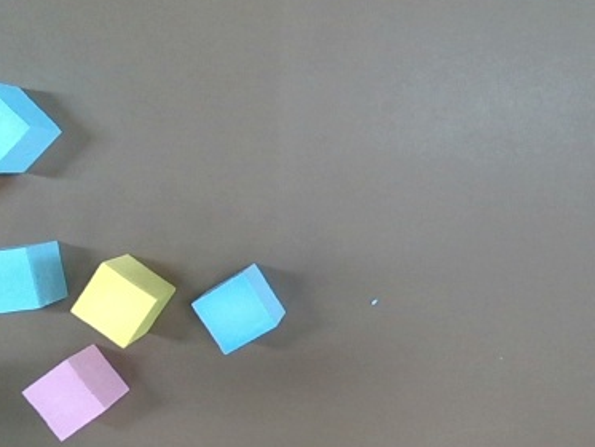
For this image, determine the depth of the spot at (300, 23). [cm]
It's 61.9 cm away.
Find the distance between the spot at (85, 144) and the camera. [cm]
Somewhere near 66.0 cm.
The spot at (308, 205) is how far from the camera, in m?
Looks like 0.633 m.
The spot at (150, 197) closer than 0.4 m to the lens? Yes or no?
No.
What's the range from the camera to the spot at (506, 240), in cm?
It's 60.7 cm away.
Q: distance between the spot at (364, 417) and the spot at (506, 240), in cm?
About 24.0 cm.
